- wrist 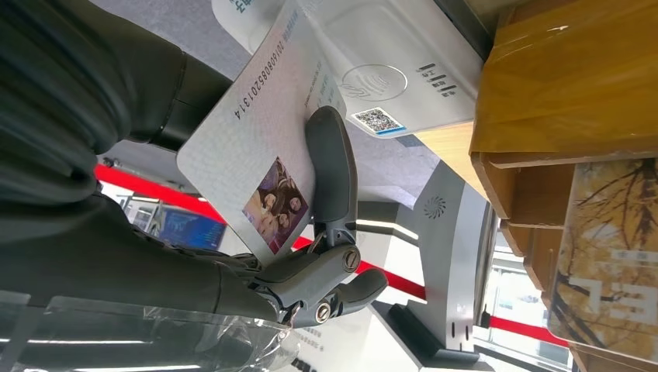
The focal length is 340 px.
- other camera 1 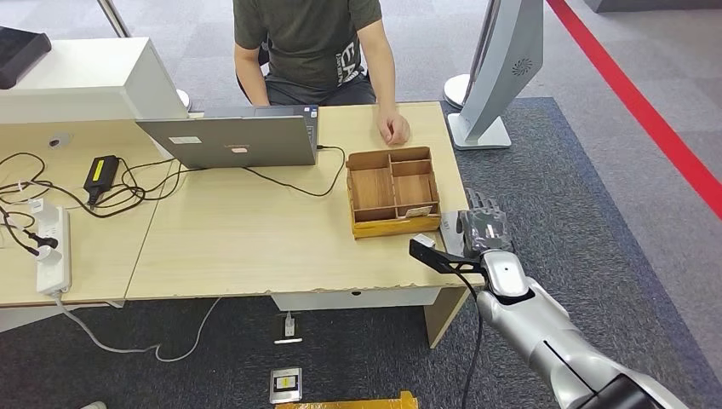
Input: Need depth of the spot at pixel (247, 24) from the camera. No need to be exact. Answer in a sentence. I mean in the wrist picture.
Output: In camera coordinates, the spot at pixel (247, 24) has a depth of 153 millimeters.
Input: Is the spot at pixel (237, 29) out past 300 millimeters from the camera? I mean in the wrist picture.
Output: nope
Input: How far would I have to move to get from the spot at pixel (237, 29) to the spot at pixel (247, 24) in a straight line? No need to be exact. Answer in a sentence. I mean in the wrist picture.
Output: A straight line from the spot at pixel (237, 29) to the spot at pixel (247, 24) would be 7 millimeters long.
